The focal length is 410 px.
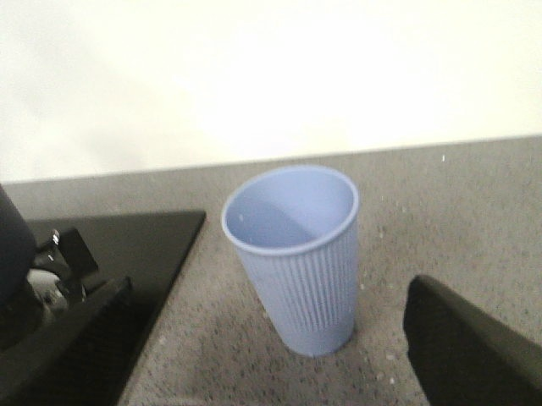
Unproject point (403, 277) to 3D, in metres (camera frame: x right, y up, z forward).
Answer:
(0.100, -0.064, 0.321)

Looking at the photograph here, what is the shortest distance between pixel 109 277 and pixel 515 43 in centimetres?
43.6

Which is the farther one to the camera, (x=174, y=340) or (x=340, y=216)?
(x=174, y=340)

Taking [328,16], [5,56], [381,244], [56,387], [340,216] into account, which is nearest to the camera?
[56,387]

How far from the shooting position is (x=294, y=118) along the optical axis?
478 mm

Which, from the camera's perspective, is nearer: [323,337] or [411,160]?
[323,337]

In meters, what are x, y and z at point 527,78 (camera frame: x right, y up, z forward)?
(0.249, 0.114, 0.411)

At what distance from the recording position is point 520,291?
0.952 ft

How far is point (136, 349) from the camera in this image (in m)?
0.307

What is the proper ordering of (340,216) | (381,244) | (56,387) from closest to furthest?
1. (56,387)
2. (340,216)
3. (381,244)

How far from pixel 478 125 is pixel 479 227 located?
0.149m

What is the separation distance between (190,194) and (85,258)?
149mm

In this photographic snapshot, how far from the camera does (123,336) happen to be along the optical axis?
0.305 feet

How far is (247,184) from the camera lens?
27.1cm

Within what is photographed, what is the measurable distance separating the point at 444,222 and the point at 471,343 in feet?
1.004

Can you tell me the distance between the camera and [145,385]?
11.35 inches

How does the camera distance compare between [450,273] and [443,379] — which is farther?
[450,273]

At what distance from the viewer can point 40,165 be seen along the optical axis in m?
0.584

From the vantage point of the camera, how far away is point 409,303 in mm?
105

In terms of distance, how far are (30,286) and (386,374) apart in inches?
11.64

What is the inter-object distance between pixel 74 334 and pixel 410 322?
7.6 cm

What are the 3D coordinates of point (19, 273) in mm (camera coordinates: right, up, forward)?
(-182, -57, 298)

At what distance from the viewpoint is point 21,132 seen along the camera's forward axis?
554 mm
